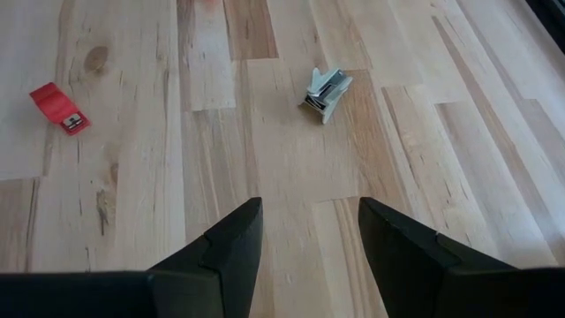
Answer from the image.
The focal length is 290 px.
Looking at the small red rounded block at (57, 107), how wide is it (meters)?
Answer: 0.018 m
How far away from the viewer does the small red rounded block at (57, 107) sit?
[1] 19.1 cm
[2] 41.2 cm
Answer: [1] 19.1 cm
